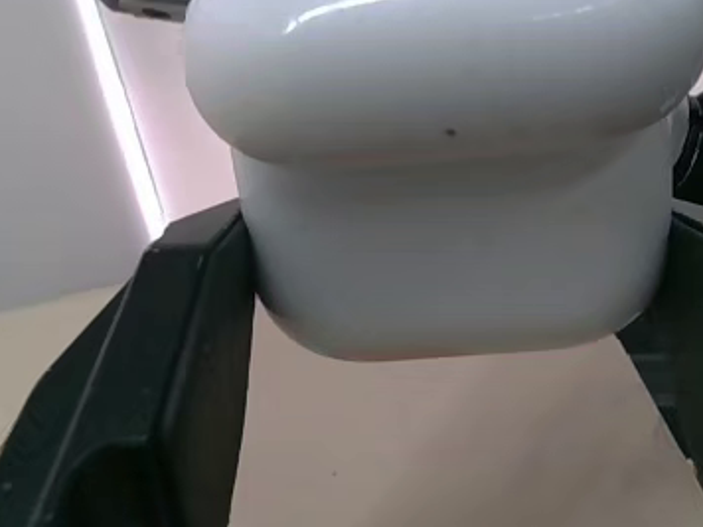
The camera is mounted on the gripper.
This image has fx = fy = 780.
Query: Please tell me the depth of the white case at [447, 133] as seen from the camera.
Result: 7.2 cm
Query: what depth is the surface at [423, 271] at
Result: 8.9 cm
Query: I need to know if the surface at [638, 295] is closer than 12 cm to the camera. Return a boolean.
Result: true
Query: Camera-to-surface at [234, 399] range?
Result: 8.8 cm
